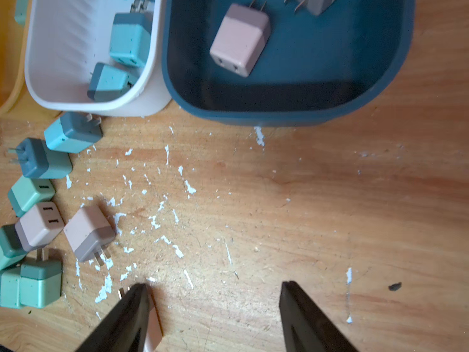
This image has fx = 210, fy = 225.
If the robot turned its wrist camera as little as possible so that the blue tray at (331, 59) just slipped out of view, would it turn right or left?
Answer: Left.
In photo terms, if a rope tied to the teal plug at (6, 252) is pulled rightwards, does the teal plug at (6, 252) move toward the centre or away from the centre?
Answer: Toward the centre.
